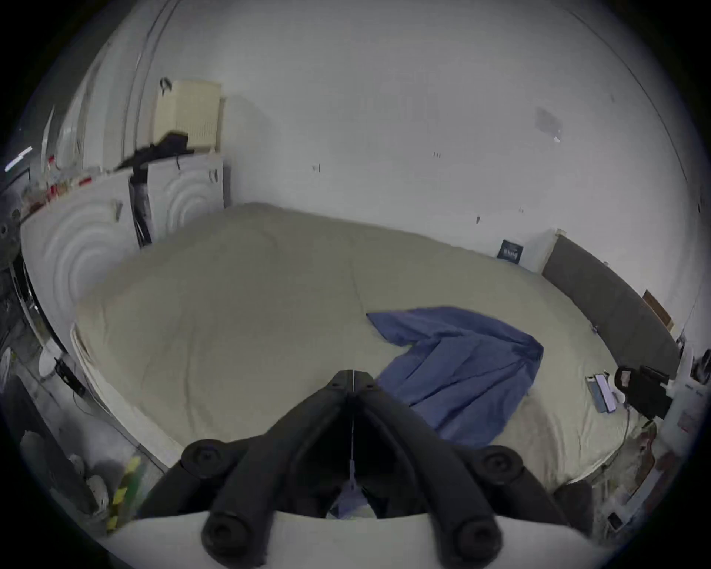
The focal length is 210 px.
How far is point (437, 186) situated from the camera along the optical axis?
1.01 meters

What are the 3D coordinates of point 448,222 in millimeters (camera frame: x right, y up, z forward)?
(529, 364, 1095)

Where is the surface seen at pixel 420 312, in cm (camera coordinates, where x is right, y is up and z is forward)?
(15.5, -6.6, 49.3)

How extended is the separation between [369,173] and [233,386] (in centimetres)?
111.0

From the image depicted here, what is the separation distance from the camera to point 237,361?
0.31 metres

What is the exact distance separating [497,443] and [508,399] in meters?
0.10

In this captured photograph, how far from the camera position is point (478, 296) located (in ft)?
2.08

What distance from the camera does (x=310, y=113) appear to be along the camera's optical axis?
884 mm

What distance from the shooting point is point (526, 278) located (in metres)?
0.91

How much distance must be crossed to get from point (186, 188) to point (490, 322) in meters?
1.37

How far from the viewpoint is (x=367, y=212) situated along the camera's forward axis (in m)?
1.14

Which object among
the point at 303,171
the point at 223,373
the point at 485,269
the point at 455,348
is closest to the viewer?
the point at 223,373

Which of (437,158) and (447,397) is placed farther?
(437,158)

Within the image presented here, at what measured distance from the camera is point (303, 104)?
0.86 meters

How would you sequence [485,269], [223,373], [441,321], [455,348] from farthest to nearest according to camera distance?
[485,269]
[441,321]
[455,348]
[223,373]

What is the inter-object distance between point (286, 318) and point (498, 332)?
0.50 m

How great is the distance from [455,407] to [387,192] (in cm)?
105.6

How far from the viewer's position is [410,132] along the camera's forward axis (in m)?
0.88

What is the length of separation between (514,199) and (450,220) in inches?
17.45

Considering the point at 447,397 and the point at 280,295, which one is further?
the point at 280,295

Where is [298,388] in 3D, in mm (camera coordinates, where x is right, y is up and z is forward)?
(-90, -159, 292)

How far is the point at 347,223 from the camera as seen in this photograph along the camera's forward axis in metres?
1.05

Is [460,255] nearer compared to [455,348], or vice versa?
[455,348]
